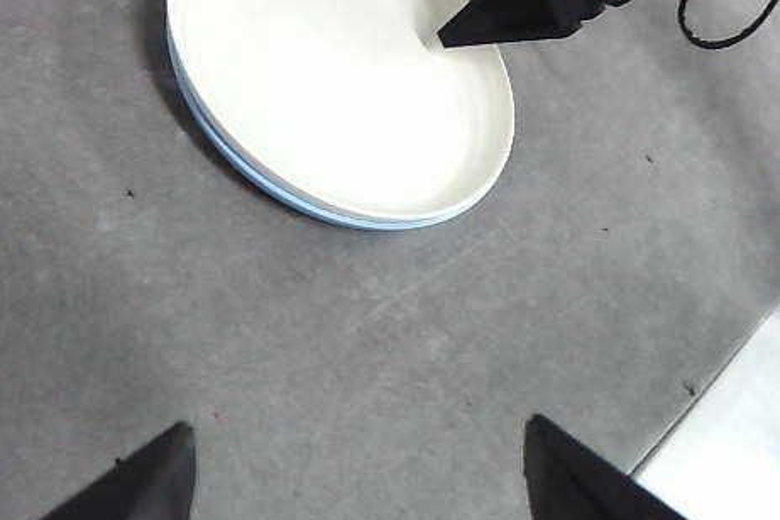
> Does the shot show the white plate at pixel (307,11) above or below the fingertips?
above
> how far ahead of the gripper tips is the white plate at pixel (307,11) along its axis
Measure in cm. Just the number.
36.8
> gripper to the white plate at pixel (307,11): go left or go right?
left
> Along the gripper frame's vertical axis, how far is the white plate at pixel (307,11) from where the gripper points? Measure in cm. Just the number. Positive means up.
4.8
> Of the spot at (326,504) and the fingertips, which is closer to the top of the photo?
the fingertips
